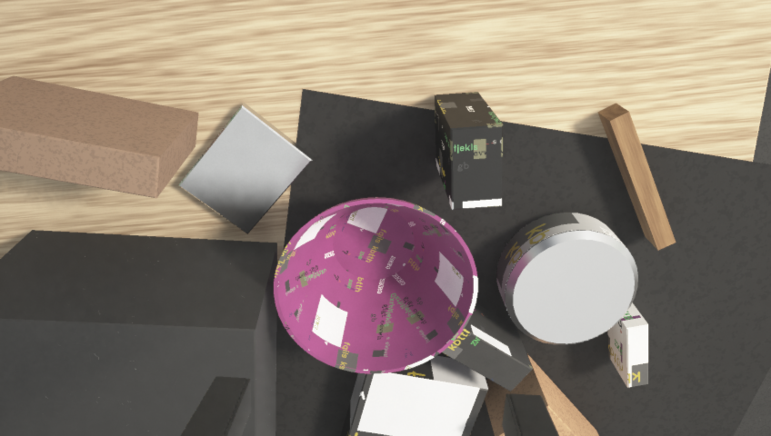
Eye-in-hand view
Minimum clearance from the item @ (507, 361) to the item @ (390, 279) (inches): 0.4 inches
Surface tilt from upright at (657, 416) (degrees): 90°
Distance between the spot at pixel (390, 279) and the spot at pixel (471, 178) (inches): 4.8 inches
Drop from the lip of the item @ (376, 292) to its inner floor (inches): 2.3 inches
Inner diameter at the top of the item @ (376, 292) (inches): 4.4 inches
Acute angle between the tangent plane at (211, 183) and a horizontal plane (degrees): 0°
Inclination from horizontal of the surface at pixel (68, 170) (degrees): 0°
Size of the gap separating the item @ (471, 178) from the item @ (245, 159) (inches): 3.0 inches
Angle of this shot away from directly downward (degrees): 25°
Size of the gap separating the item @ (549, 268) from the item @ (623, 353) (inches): 0.2 inches
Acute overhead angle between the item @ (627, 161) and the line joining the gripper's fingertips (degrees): 59°
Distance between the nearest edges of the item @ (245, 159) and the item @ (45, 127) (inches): 0.2 inches
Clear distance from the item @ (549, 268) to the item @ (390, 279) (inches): 1.4 inches
